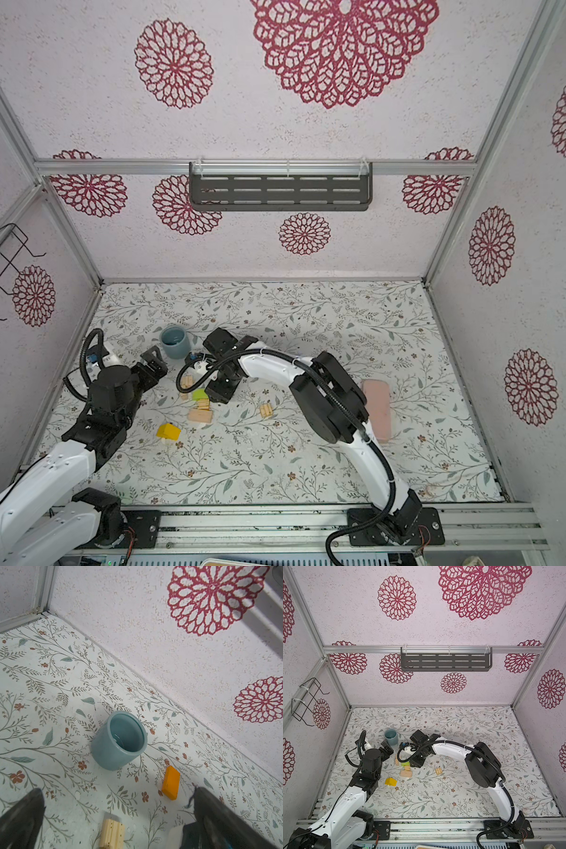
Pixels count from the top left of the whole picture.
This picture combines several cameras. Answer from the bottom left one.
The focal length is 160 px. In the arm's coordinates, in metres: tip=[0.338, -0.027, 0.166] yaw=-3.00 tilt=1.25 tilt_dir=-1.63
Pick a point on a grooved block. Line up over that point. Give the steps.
Grooved block: at (112, 833)
Spot straight below the gripper: (53, 830)
Error right in the image ≈ 0.075 m
Error up in the image ≈ -0.002 m
Image right, in the arm's axes = (cos(yaw), sin(yaw)) = (cos(-3.00), sin(-3.00)) = (-0.990, -0.141)
Image up, in the arm's axes = (-sin(yaw), cos(yaw)) = (0.141, -0.990)
Move = error right × image right + error up × image up = 0.075 × (-0.990, -0.141) + (-0.002) × (0.141, -0.990) = (-0.075, -0.009) m
Target = tip + move = (0.338, -0.027) + (-0.075, -0.009) = (0.263, -0.036) m
Distance to move = √((-0.075)² + (-0.009)²) = 0.076 m
Lined up before the move (within 0.02 m)? 0.076 ≥ 0.02, so no
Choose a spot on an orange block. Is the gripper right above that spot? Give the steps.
Orange block: at (170, 783)
Spot straight below the gripper: (53, 830)
Error right in the image ≈ 0.206 m
Error up in the image ≈ 0.078 m
Image right, in the arm's axes = (cos(yaw), sin(yaw)) = (cos(-3.00), sin(-3.00)) = (-0.990, -0.141)
Image up, in the arm's axes = (-sin(yaw), cos(yaw)) = (0.141, -0.990)
Move = error right × image right + error up × image up = 0.206 × (-0.990, -0.141) + 0.078 × (0.141, -0.990) = (-0.193, -0.106) m
Target = tip + move = (0.338, -0.027) + (-0.193, -0.106) = (0.145, -0.133) m
Distance to move = √((-0.193)² + (-0.106)²) = 0.220 m
Lined up (within 0.02 m)? 0.220 ≥ 0.02, so no
